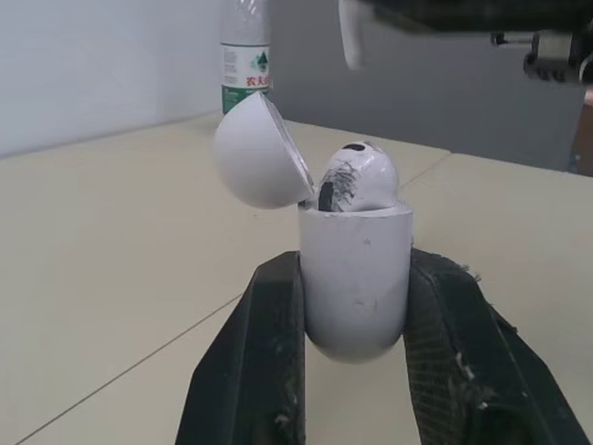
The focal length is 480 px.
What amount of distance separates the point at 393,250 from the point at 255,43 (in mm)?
584

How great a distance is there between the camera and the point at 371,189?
0.081m

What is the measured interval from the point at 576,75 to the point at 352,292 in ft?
0.360

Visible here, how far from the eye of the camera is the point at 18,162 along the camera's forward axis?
0.555m

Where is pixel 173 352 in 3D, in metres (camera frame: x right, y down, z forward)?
(-0.067, 0.071, 0.265)

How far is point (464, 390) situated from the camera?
0.060 meters

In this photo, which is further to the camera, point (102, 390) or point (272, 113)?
point (102, 390)

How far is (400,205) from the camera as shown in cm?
8.4

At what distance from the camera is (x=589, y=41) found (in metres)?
0.125

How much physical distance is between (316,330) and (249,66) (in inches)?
22.75

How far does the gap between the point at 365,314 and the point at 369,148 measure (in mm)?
28

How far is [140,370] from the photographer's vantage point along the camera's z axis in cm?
25.2

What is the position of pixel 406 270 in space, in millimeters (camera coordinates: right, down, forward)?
(19, 8, 83)

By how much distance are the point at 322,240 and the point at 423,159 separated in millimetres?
550

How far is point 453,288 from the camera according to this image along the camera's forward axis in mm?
74

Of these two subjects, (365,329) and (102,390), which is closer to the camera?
(365,329)

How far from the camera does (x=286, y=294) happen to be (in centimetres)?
7.6

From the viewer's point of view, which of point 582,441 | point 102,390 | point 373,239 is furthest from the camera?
point 102,390

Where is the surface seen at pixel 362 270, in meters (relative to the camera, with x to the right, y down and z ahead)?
(0.011, 0.008, 0.078)

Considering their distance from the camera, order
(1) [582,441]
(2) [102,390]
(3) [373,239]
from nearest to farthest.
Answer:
(1) [582,441]
(3) [373,239]
(2) [102,390]

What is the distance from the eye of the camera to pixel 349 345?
83 mm
